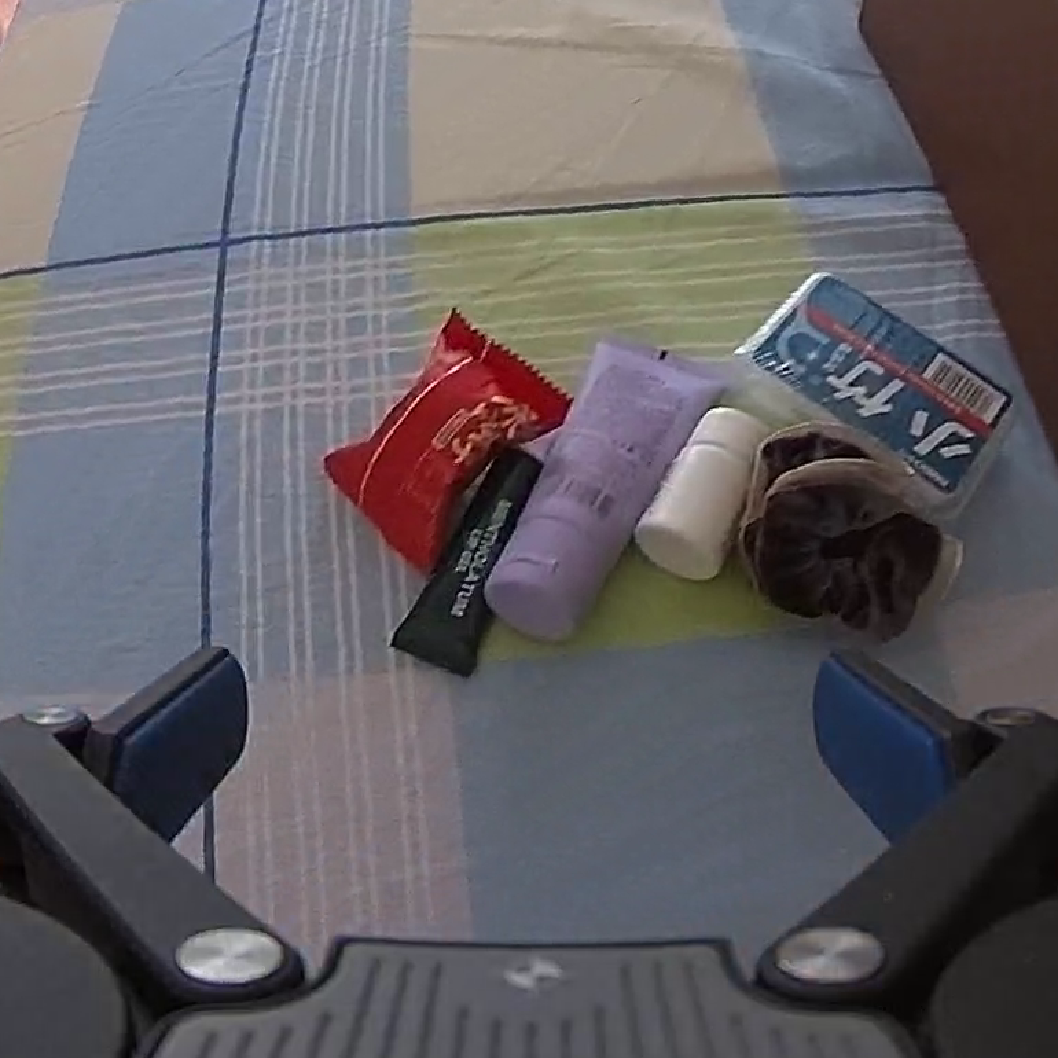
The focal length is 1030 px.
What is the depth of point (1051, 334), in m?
0.318
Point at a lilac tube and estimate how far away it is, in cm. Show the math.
Location: (601, 485)
Endpoints: (543, 451), (641, 512)
Size in the image = sqrt((641 - 543)**2 + (512 - 451)**2) = 115 px
Physical size ~ 3.5 cm
Depth = focal length * physical size / size in the image = 1030 * 3.5 / 115 = 31.3 cm
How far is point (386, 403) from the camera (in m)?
0.341
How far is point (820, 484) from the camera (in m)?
0.270
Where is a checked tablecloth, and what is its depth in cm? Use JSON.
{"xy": [333, 117], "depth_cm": 41.2}
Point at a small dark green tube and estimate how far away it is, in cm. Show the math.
Location: (466, 564)
Endpoints: (428, 664), (531, 456)
Size in the image = sqrt((531 - 428)**2 + (664 - 456)**2) = 232 px
Physical size ~ 6.9 cm
Depth = focal length * physical size / size in the image = 1030 * 6.9 / 232 = 30.6 cm
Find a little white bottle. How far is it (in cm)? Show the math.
Location: (701, 474)
Endpoints: (665, 572), (755, 416)
Size in the image = sqrt((755 - 665)**2 + (572 - 416)**2) = 180 px
Physical size ~ 5.4 cm
Depth = focal length * physical size / size in the image = 1030 * 5.4 / 180 = 30.9 cm
